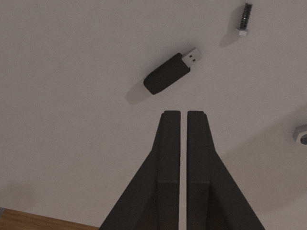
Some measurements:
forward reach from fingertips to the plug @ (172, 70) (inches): 3.1
